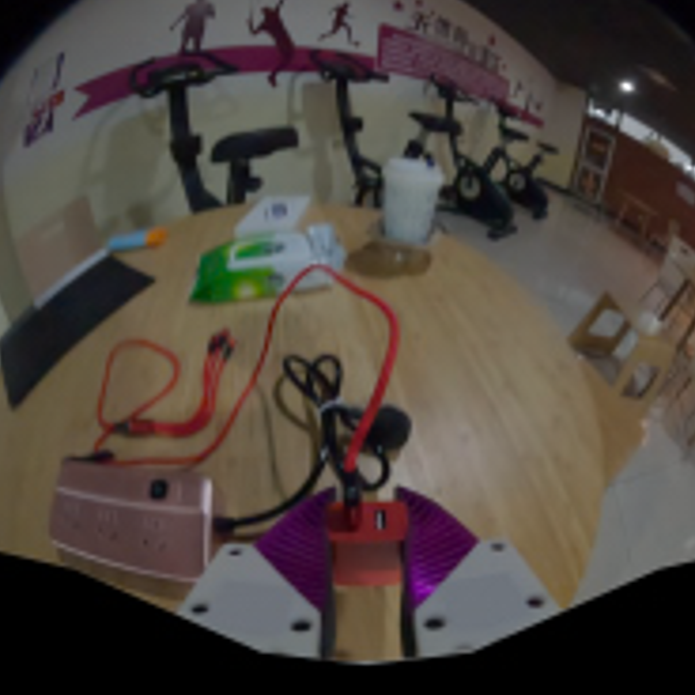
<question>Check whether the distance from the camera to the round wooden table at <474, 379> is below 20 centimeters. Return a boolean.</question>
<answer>false</answer>
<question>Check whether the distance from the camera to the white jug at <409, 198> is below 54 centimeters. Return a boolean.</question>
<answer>true</answer>
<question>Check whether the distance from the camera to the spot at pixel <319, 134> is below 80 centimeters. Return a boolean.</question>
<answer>false</answer>
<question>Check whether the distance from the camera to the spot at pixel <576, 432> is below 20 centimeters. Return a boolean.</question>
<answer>false</answer>
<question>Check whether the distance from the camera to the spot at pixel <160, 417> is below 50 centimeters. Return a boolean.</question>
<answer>true</answer>
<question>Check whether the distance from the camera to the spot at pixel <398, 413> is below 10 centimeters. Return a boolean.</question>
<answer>false</answer>
